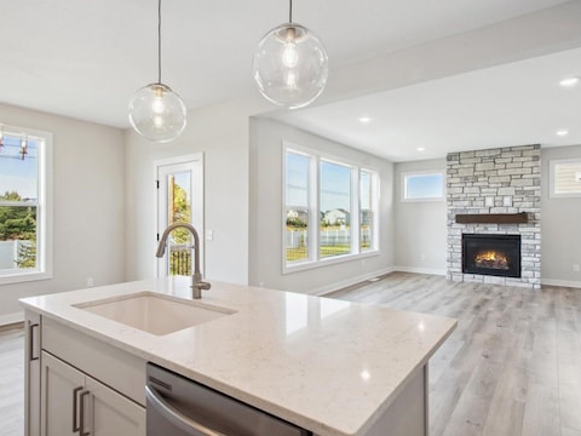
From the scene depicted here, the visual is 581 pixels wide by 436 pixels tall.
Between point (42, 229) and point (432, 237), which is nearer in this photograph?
point (42, 229)

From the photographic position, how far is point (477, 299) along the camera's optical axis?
5.61m

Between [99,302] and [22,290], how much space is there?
3.59m

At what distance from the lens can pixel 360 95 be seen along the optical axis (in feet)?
11.0

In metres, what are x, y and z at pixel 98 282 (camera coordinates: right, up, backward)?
(-2.81, -0.95, -5.20)

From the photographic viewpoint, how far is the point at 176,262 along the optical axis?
16.3ft

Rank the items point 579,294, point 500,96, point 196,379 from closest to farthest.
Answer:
point 196,379 → point 500,96 → point 579,294

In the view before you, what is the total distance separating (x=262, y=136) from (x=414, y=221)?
5138mm

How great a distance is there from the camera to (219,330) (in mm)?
1273

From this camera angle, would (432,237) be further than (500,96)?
Yes

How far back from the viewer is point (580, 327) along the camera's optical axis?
416 cm

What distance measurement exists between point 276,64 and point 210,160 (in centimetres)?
308

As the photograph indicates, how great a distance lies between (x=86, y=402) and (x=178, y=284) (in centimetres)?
87

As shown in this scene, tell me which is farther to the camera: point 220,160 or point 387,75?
point 220,160

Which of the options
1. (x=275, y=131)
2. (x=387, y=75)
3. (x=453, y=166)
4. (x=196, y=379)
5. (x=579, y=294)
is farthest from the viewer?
(x=453, y=166)

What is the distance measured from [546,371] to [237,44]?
375 cm

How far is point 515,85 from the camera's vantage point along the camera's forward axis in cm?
368

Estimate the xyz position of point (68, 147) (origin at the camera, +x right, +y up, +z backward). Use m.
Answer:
(-3.03, 0.97, -4.84)

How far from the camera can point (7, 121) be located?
430 centimetres

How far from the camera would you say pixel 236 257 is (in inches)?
167

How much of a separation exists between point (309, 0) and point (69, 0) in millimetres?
1551

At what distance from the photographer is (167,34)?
2.73m

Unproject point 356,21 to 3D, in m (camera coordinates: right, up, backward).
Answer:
(0.48, 1.42, -2.56)
